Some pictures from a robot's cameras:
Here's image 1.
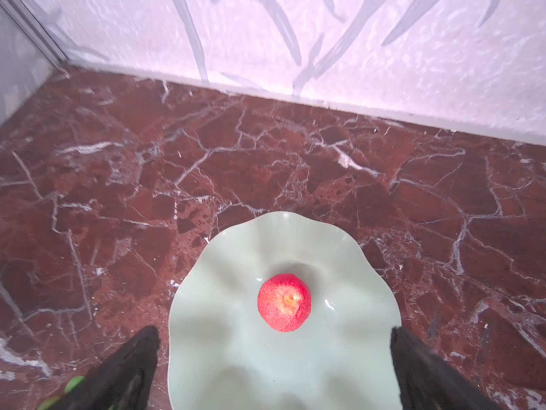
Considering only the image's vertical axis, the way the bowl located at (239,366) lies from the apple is down.
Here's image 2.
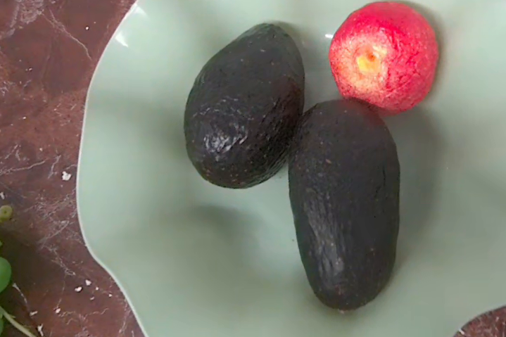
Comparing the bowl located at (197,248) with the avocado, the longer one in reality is the bowl.
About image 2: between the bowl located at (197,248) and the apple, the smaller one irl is the apple.
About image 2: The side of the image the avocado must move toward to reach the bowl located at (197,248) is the left.
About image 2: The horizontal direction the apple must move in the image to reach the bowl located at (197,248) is left.
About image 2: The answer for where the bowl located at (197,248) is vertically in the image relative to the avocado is down.
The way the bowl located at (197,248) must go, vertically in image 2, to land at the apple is up.
